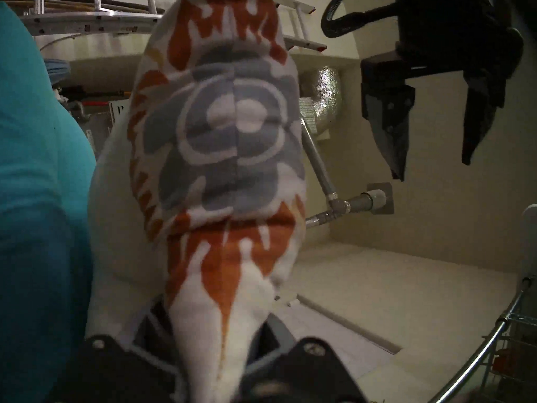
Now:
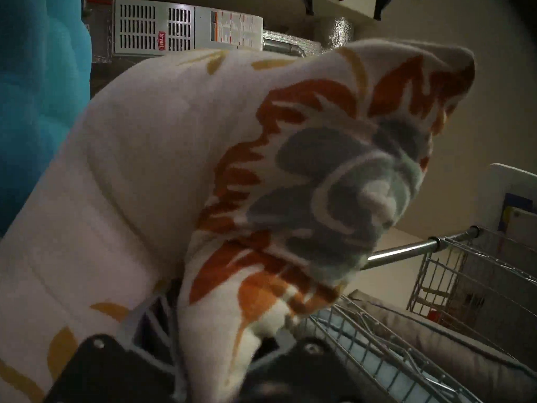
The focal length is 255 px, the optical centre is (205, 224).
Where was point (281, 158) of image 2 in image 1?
moved
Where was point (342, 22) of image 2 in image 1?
[326, 71]
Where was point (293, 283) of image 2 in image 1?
moved
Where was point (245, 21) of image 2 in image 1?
hidden
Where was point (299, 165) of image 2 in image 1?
moved
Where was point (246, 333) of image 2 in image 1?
moved
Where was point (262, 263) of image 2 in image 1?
moved
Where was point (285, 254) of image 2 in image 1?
moved
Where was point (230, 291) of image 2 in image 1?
moved
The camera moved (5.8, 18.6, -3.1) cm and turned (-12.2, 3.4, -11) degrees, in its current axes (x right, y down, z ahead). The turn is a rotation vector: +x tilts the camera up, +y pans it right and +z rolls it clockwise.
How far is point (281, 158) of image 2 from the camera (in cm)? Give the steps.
Same point in image 1: it moved, so can't triangulate
Depth by eye ~ 8.2 cm
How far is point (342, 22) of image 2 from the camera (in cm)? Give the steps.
Same point in image 1: (326, 71)
Lens distortion: too large to triangulate
Depth by eye ~ 188.8 cm
